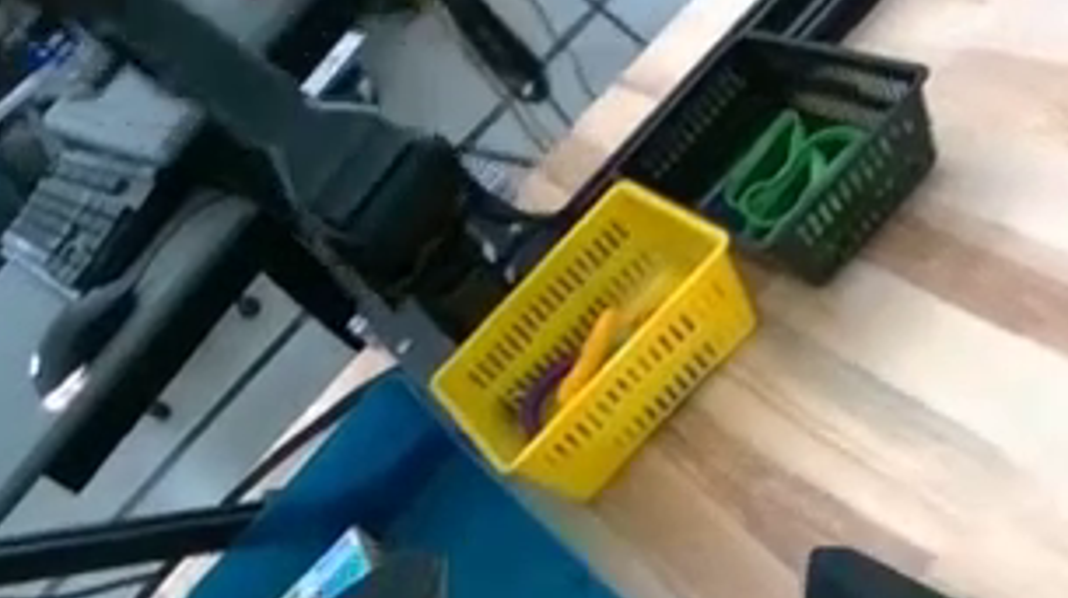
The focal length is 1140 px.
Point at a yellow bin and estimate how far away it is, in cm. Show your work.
Pixel: (639, 246)
Edges: (491, 458), (713, 225)
Size in the image = sqrt((713 - 491)^2 + (458 - 225)^2) = 322 px
Actual size ≈ 17.0 cm
Distance = focal length * actual size / size in the image = 1140 * 17.0 / 322 = 60.2 cm
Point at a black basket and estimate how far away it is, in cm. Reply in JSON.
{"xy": [779, 75], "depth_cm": 63.2}
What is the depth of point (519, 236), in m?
0.704
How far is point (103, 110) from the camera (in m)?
1.232
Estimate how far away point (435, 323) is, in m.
0.669
